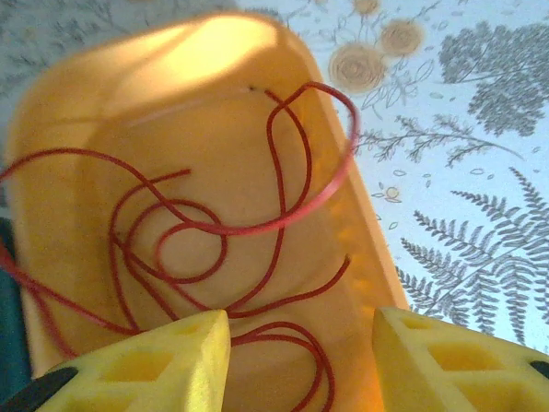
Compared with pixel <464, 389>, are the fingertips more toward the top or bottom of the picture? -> The fingertips are nearer the top of the picture than pixel <464, 389>.
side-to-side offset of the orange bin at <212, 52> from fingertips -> It's 5.1 centimeters left.
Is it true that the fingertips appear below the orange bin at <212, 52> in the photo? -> Yes.
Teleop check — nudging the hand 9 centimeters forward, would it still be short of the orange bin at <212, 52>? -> yes
